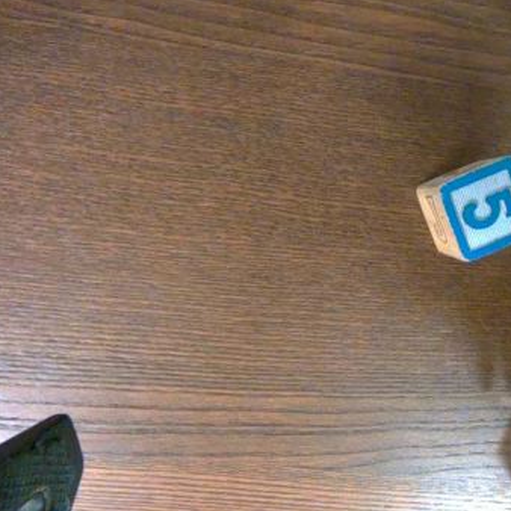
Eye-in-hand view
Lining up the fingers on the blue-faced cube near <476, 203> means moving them 2.2 inches right and 0.6 inches up.
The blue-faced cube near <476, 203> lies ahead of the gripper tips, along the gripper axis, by 3.8 inches.
